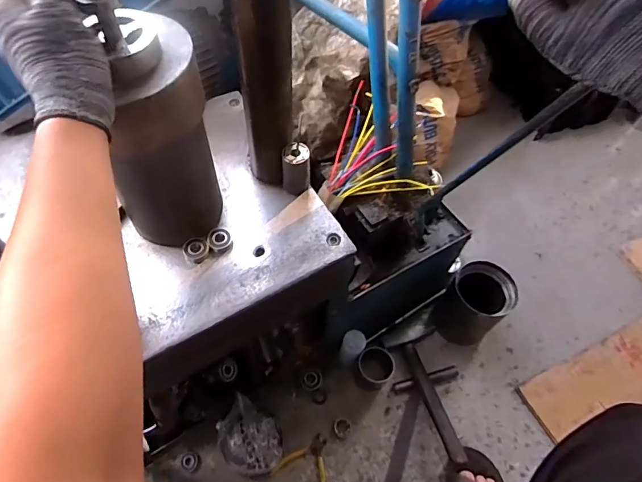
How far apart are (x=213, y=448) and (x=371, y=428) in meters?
0.316

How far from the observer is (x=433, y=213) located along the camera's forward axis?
0.864 metres

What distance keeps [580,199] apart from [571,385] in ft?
1.785

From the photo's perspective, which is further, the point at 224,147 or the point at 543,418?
the point at 543,418

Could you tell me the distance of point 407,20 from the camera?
20.20 inches

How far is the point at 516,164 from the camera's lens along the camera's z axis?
1.402 m

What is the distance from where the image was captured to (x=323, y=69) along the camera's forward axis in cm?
79.0

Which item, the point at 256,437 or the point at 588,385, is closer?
the point at 256,437

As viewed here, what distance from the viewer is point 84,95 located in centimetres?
32.0

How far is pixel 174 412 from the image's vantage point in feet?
2.651

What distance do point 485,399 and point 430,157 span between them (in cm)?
60.2

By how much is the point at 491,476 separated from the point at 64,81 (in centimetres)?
92.2

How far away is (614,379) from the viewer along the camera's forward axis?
38.60 inches

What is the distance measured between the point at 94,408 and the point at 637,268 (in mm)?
1241

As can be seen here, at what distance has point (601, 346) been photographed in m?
1.008

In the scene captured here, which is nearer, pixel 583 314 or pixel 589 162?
pixel 583 314

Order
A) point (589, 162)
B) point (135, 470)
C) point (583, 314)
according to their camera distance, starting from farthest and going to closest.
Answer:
point (589, 162) > point (583, 314) > point (135, 470)

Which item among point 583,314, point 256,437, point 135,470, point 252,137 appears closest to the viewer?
point 135,470

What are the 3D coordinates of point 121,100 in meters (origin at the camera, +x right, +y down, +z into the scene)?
(-0.180, -0.127, 0.379)

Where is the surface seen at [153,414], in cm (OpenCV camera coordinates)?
(-30.3, 31.0, 77.3)

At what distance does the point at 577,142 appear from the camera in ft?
4.293

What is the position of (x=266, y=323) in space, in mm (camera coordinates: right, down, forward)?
(-115, 168, 902)

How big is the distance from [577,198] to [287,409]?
0.966m
